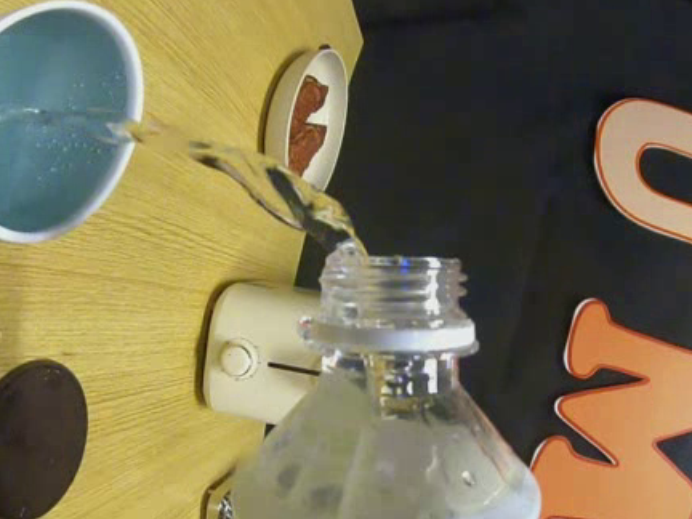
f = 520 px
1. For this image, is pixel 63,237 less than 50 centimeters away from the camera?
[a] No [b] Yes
[b]
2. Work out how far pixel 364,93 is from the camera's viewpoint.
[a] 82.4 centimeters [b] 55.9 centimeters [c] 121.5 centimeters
[a]
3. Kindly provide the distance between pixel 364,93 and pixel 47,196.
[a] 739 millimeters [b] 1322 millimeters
[a]
